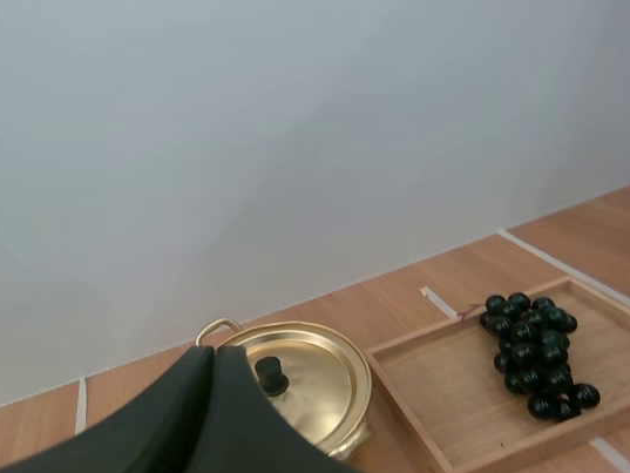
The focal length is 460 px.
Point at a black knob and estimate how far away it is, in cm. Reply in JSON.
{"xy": [273, 382], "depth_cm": 38.4}
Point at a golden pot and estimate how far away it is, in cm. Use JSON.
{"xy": [325, 393], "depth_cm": 38.3}
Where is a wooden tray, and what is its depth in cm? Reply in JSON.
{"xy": [474, 430], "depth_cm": 39.4}
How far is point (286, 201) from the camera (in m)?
0.546
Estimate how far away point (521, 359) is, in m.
0.392
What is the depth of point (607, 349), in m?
0.436
